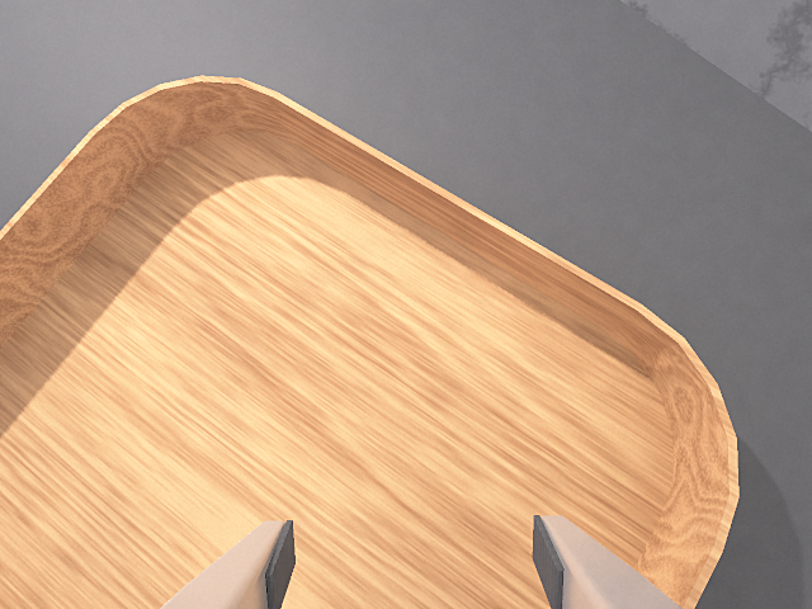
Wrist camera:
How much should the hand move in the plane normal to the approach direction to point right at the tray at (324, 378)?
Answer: 3.9 cm left / 2.8 cm up
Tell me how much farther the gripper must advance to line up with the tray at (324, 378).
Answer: roughly 6.8 cm
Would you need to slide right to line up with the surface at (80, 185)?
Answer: no
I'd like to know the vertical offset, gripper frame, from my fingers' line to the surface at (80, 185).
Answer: 11.3 cm up
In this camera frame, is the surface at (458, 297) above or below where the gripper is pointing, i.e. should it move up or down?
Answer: up
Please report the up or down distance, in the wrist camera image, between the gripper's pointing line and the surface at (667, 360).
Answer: 4.5 cm up
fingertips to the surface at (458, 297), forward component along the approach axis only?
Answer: roughly 8.0 cm
